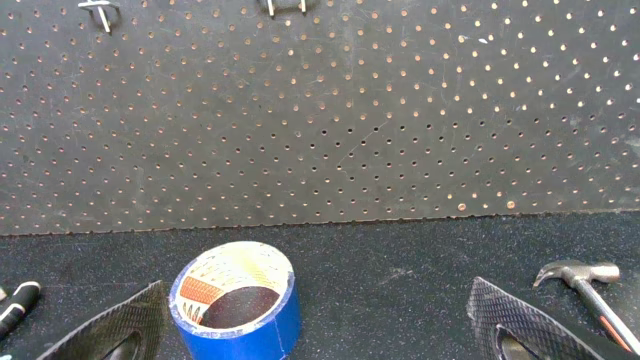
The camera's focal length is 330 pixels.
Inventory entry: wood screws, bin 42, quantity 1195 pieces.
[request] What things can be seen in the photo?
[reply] There is a roll of blue tape, a claw hammer, part of a black-handled object, a pegboard with metal hooks, a dark speckled work surface and two gripper fingers.
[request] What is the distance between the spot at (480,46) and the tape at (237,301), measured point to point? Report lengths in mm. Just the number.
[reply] 316
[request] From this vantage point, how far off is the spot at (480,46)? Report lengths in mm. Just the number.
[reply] 287
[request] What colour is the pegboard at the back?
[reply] Dark grey
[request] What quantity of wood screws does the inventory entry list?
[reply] 1195 pieces
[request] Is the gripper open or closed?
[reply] The gripper is open, with its two fingers spread wide apart.
